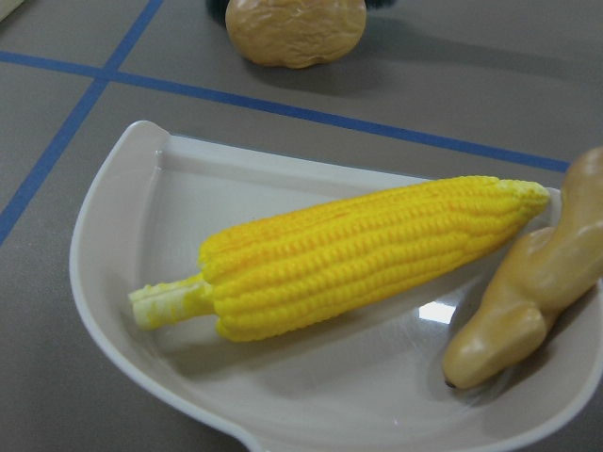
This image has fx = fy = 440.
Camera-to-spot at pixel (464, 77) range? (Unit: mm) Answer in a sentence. The z-distance from the camera to the spot at pixel (464, 77) is 322 mm.
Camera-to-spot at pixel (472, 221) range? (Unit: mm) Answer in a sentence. The z-distance from the camera to the spot at pixel (472, 221) is 202 mm.
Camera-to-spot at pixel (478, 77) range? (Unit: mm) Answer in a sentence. The z-distance from the camera to the spot at pixel (478, 77) is 324 mm.
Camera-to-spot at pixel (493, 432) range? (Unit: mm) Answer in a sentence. The z-distance from the camera to the spot at pixel (493, 432) is 182 mm.
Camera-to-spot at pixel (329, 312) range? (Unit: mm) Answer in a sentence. The z-distance from the camera to the spot at pixel (329, 312) is 185 mm.
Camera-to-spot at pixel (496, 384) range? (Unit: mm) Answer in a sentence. The z-distance from the camera to the spot at pixel (496, 384) is 202 mm.
